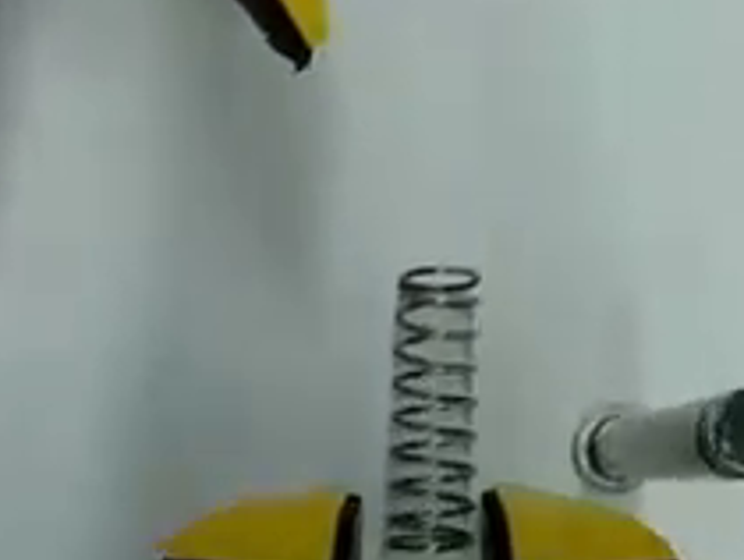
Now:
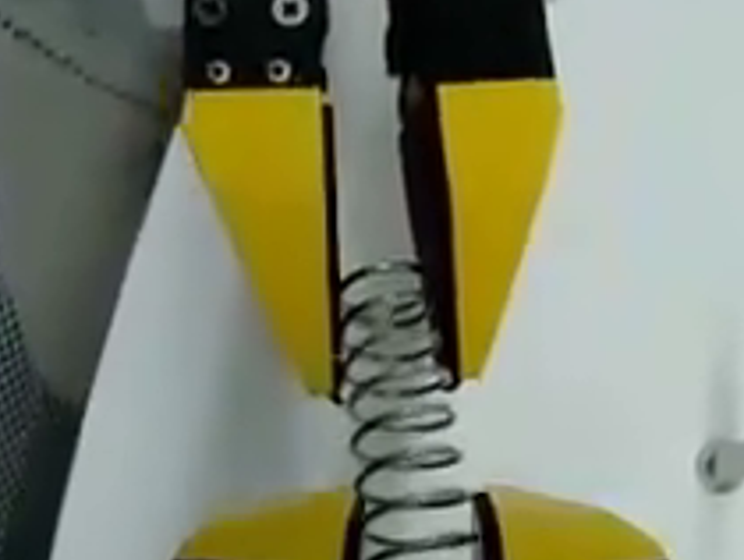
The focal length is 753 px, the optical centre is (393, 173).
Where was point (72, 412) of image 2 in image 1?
out of view
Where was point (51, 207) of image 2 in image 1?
out of view
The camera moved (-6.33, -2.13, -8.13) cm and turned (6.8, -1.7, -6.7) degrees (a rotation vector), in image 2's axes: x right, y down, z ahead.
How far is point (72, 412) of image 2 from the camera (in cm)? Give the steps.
In image 1: out of view, so can't triangulate
Depth by eye ≈ 25.3 cm
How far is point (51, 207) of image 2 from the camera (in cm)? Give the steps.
In image 1: out of view, so can't triangulate
Depth by eye ≈ 25.3 cm
